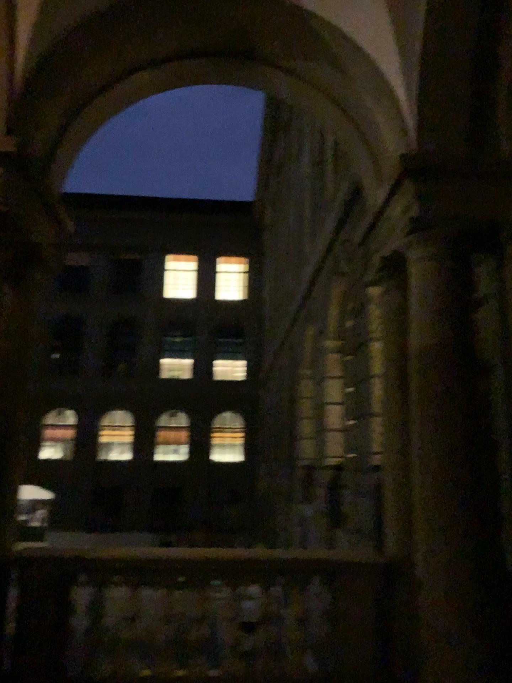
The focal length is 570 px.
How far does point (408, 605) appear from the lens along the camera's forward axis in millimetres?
3738

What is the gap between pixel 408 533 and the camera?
3.77 metres

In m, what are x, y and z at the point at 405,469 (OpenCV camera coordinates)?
(0.99, 0.89, 3.77)

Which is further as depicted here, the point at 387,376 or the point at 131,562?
the point at 387,376

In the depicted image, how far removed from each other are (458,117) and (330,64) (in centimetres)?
106

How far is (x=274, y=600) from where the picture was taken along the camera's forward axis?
12.7 ft

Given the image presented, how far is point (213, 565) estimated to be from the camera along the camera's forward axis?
381 centimetres

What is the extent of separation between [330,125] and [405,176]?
1.32 meters

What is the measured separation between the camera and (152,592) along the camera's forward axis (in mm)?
3824

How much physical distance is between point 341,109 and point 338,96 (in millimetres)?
129

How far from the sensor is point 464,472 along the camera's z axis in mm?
3324

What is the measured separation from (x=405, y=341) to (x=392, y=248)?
713mm

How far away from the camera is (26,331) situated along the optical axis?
4.23m

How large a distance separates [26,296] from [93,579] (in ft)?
6.72

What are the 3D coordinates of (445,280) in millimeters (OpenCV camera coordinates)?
(1218, -345, 3652)

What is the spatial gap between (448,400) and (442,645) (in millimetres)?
1343

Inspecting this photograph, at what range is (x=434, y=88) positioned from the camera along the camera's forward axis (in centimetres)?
376

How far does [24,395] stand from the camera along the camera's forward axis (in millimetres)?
4172

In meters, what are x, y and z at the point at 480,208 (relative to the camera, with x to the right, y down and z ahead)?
(1.48, -0.83, 3.75)
